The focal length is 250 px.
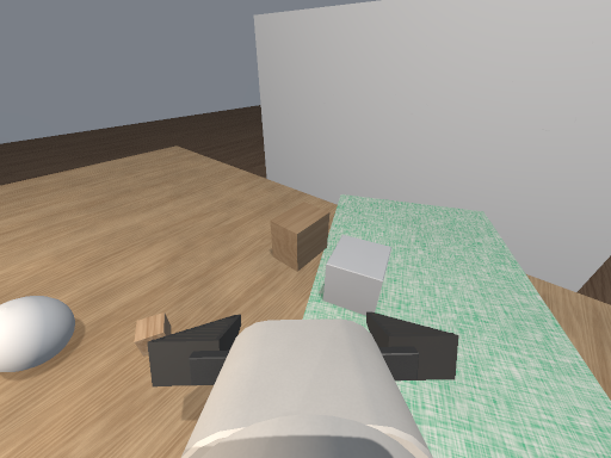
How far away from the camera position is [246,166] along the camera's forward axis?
2.368 meters

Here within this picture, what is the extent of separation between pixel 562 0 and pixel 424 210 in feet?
1.339

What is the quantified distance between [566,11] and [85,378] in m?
0.804

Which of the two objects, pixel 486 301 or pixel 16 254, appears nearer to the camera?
pixel 486 301

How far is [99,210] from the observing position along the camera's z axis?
1.369ft

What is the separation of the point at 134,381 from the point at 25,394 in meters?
0.078

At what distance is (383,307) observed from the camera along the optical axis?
26.1 cm

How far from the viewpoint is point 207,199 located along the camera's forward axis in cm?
45.3

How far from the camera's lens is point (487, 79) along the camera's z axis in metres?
0.507

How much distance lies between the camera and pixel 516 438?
0.171m

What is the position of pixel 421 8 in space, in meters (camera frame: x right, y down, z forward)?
(0.245, -0.463, 0.523)

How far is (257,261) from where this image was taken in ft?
1.039

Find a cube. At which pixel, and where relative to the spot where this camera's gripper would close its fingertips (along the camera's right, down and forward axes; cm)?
(356, 274), offset (4.8, -1.8, 6.2)

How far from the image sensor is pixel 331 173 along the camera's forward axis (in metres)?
0.856

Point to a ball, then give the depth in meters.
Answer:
[32, 332], 0.185 meters

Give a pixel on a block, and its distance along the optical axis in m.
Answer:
[150, 330], 0.211 m

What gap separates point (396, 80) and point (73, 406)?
76.4cm

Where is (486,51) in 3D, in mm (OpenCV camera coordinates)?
(357, -350, 491)

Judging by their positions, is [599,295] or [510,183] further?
[599,295]

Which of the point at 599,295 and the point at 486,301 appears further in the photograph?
the point at 599,295
